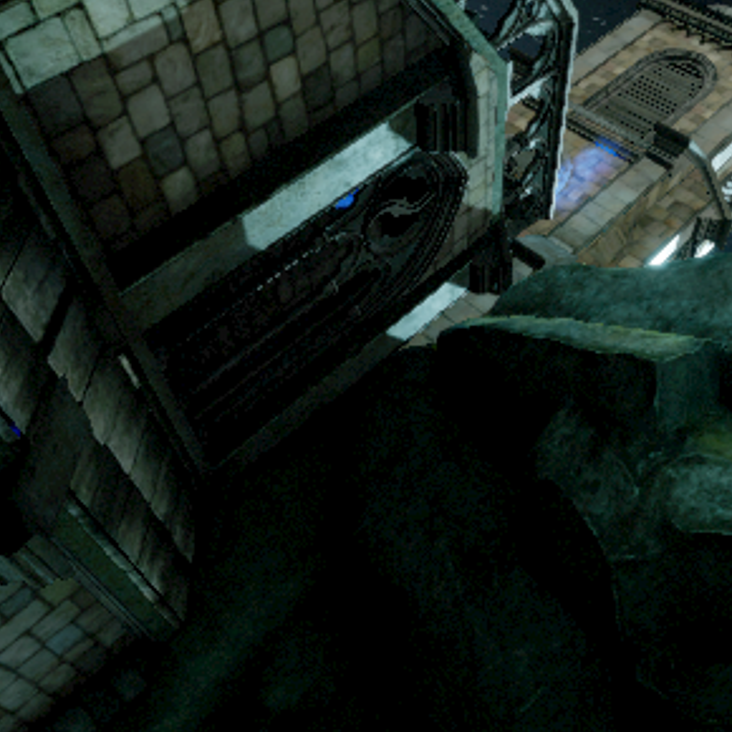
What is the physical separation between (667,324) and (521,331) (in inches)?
56.9

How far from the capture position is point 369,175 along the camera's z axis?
8.31 m

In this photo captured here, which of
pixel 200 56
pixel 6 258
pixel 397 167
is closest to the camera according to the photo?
pixel 6 258

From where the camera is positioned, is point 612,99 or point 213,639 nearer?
point 213,639

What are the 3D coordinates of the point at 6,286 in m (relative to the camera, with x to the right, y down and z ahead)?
(-2.41, -0.56, 5.64)

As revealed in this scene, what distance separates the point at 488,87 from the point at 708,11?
615 inches

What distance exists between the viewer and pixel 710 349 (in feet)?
22.3

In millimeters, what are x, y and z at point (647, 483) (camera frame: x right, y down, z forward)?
(2293, 933, 6427)

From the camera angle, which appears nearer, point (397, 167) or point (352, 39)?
point (352, 39)

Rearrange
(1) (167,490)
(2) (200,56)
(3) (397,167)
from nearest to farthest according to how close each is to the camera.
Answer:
(2) (200,56), (1) (167,490), (3) (397,167)

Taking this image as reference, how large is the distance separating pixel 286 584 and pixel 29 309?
194 inches

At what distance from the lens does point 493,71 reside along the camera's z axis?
9130mm

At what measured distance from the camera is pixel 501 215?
37.1ft

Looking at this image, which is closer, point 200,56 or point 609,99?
point 200,56

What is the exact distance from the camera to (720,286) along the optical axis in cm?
757

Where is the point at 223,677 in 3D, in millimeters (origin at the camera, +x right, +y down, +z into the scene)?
(-1553, 3456, 9319)

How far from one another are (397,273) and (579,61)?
1345 centimetres

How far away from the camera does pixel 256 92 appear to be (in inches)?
283

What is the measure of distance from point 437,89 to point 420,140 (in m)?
0.57

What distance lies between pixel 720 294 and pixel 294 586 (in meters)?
5.73

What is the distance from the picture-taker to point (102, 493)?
7.25 metres

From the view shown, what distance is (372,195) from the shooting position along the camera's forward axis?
9258 millimetres

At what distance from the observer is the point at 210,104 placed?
695 centimetres
